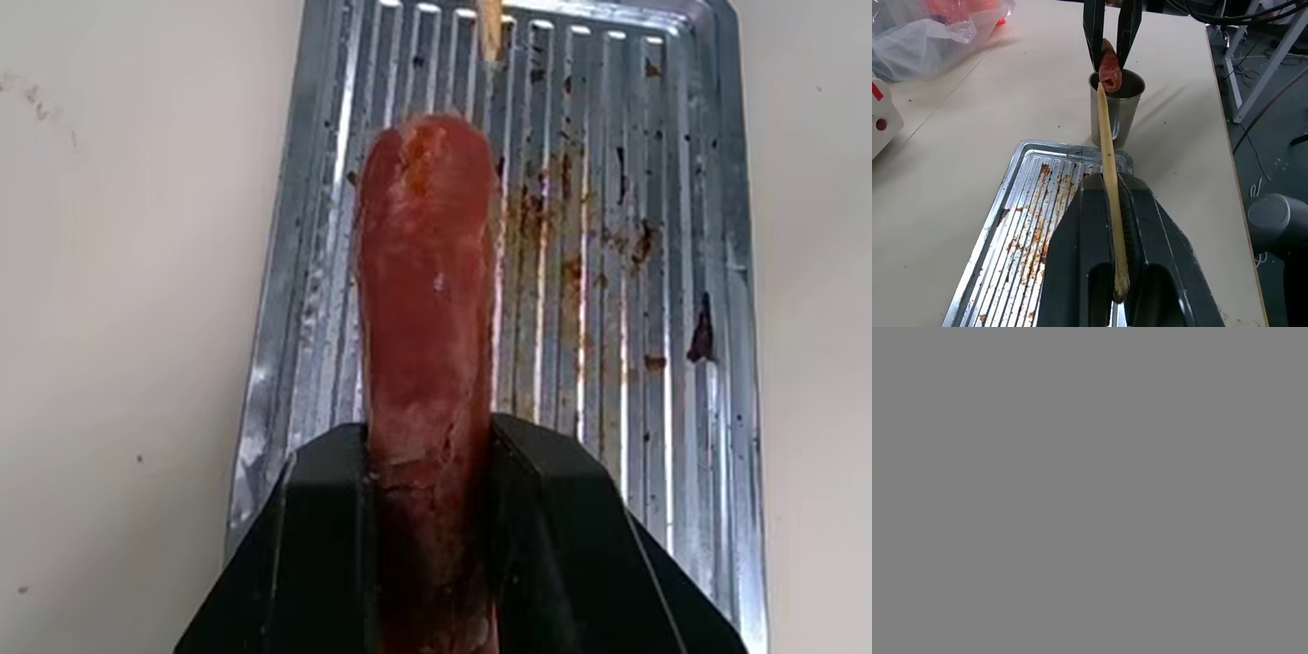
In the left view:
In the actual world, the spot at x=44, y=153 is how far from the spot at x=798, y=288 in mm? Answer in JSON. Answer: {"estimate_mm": 226}
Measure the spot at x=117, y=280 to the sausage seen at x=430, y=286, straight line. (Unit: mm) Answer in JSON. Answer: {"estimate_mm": 165}
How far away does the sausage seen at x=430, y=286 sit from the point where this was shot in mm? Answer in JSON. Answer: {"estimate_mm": 91}
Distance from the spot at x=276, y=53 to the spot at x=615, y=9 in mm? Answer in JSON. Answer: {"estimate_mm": 108}
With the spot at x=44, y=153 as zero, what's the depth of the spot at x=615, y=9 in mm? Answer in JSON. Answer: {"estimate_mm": 40}
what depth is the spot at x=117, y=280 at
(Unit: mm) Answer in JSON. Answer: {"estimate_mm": 231}
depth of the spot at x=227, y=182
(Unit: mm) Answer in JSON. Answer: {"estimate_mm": 249}
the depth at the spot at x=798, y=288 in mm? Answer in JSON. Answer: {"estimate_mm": 267}
